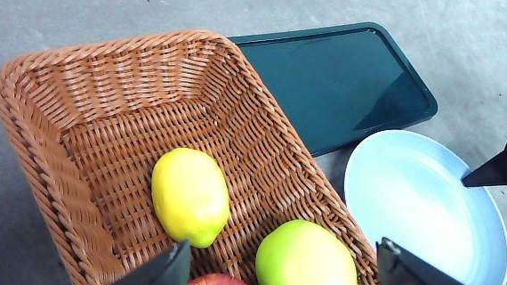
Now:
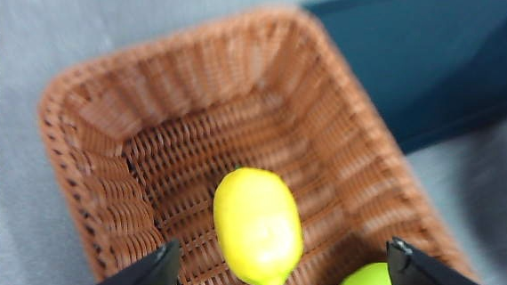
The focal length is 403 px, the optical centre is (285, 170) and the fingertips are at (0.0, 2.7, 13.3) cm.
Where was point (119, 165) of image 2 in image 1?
[60, 148]
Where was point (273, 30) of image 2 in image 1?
[203, 46]
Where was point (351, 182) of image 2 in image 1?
[265, 172]
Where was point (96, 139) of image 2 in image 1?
[41, 121]
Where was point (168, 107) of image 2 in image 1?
[106, 104]
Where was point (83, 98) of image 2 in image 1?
[33, 82]
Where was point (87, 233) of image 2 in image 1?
[45, 197]
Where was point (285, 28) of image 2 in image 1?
[212, 44]
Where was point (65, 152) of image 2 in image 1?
[20, 122]
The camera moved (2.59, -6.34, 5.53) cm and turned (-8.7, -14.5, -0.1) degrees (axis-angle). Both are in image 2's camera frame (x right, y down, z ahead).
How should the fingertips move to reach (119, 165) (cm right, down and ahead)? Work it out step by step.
Match in image 1: (60, 148)
Lens distortion: small
Without the rotation = (60, 148) rotated by (8.7, 14.5, 0.1) degrees = (177, 90)
Parallax in y = 90 − 165 = -75 px
Pixels from centre = 90 − 170 = -80 px
Depth = (focal length × move down − pixels from centre × move ahead) / parallax = (403 × (-6.34) − (-80) × 5.53) / (-75) = (-2555.02 − (-442.4)) / (-75) = -2112.62 / (-75) = 28.2 cm
Right of the camera ≈ -11.5 cm
Down from the camera ≈ -0.4 cm
From the fingertips = (right, down, depth) − fingertips = (-11.5, -0.4, 28.2) − (0.0, 2.7, 13.3) = (-11.5, -3.1, 14.9) cm
Between the fingers? no
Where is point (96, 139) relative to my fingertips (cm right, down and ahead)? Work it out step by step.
Match in image 1: (41, 121)
Lens distortion: small
Without the rotation = (41, 121) rotated by (8.7, 14.5, 0.1) degrees = (160, 66)
Parallax in y = 66 − 139 = -73 px
Pixels from centre = 66 − 170 = -104 px
Depth = (focal length × move down − pixels from centre × move ahead) / parallax = (403 × (-6.34) − (-104) × 5.53) / (-73) = (-2555.02 − (-575.12)) / (-73) = -1979.9 / (-73) = 27.1 cm
Right of the camera = (x − centre x) × depth / focal length = (96 − 285) × 27.1 / 403 = -12.7 cm
Down from the camera = (y − centre y) × depth / focal length = (139 − 170) × 27.1 / 403 = -2.1 cm
From the fingertips = (right, down, depth) − fingertips = (-12.7, -2.1, 27.1) − (0.0, 2.7, 13.3) = (-12.7, -4.8, 13.8) cm
Between the fingers? no
